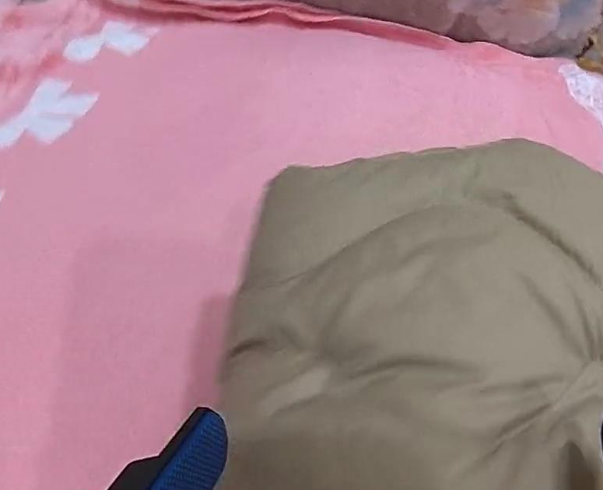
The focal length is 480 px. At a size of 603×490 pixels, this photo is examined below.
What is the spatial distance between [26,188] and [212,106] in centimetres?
17.7

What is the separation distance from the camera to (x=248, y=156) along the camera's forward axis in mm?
363

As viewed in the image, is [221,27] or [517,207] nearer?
[517,207]

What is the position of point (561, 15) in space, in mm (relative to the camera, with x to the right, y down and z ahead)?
(301, -292, 475)

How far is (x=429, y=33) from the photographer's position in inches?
20.56

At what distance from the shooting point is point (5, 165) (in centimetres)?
35.3

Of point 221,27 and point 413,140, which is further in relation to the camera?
point 221,27

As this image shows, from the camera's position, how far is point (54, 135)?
0.385m

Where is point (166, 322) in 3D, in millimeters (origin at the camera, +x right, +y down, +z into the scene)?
(-75, 40, 250)

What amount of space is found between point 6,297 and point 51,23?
0.413m

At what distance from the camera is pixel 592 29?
0.489 meters

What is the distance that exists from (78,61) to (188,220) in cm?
29.5

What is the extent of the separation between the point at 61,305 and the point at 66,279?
0.064ft

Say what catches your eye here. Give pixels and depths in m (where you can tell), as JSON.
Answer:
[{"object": "tan puffy jacket", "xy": [457, 354]}, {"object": "pink blanket", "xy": [116, 261], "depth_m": 0.283}]

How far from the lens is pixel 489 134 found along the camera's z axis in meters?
0.395

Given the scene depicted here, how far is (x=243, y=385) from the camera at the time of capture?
13.6 cm

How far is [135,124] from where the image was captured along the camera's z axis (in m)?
0.394

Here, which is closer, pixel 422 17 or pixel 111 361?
pixel 111 361
